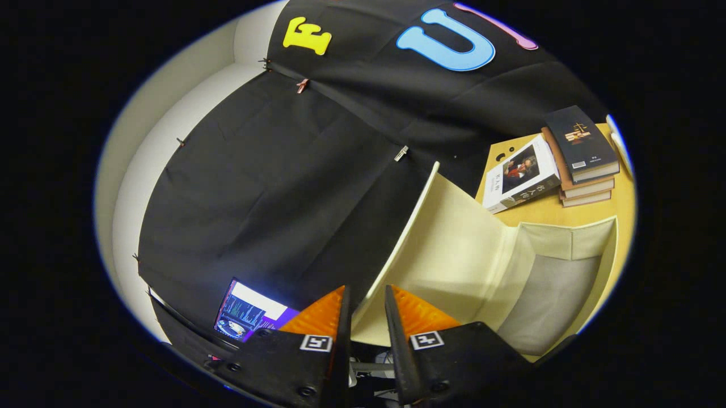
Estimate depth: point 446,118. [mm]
689
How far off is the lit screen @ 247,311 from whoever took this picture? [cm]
54.6
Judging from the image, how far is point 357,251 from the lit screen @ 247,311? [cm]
61.8
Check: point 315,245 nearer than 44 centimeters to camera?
no
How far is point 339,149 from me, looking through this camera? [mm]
876
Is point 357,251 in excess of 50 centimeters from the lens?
yes
